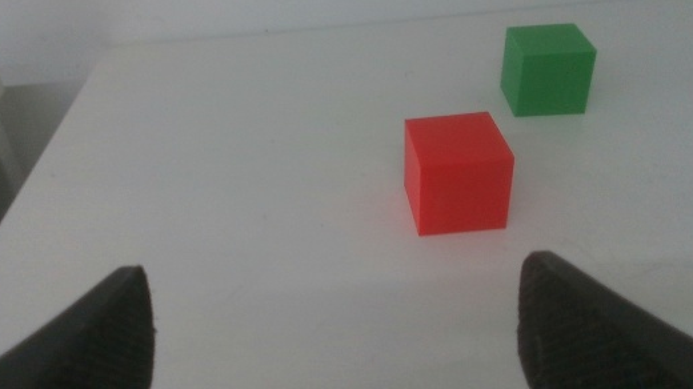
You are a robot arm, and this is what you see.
Measuring sideways from the green cube at (549, 68), which edge of the frame, left or right, could a ruler reach in the shortest distance?
right
If the image is read out row by row starting from the top, is the green cube at (549, 68) reached after the red cube at (459, 171)?
no
Scanning the camera image from right to left, does the red cube at (459, 171) show up later than the gripper?
no
